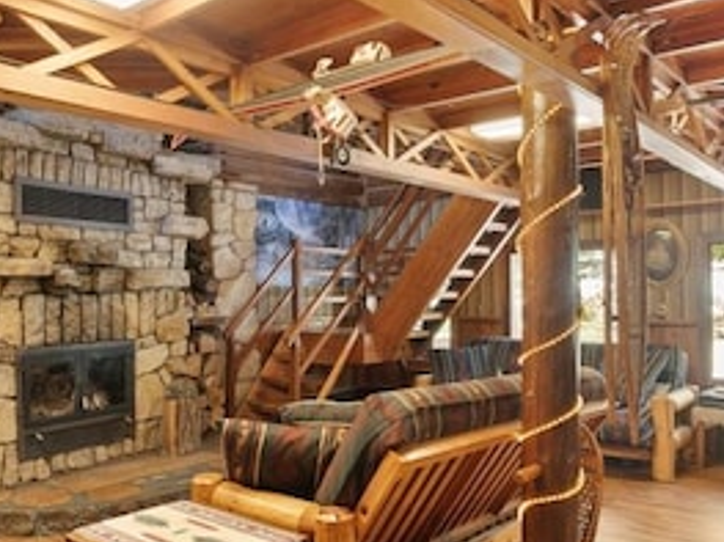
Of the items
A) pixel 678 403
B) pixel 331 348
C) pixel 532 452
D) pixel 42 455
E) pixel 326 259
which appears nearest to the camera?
pixel 532 452

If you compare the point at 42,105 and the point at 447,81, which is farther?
the point at 447,81

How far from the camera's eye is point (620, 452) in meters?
5.93

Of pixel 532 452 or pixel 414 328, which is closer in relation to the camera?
pixel 532 452

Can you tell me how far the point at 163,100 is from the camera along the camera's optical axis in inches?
160

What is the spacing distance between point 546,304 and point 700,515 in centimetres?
281

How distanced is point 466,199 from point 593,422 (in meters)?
3.76

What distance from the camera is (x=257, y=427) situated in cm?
309

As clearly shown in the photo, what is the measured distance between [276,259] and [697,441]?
15.3ft

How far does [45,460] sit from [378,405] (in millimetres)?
3509

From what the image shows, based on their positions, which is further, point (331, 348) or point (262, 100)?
point (331, 348)

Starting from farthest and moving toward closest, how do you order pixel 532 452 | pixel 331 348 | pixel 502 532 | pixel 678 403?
1. pixel 331 348
2. pixel 678 403
3. pixel 502 532
4. pixel 532 452

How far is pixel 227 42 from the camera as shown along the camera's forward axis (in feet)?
13.9

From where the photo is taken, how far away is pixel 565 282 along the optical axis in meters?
3.06

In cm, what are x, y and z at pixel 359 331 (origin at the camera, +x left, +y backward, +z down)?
(4, -713, 66)

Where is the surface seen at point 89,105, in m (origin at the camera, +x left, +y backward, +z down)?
(1.32, -3.43, -0.77)

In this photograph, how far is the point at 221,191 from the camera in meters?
6.78

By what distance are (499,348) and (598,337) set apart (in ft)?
4.79

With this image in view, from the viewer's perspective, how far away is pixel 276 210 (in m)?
8.19

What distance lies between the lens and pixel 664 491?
215 inches

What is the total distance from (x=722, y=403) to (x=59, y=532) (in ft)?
18.1

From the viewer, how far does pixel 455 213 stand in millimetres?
7279

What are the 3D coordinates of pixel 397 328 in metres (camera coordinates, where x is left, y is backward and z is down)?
(-0.37, -7.52, 0.66)
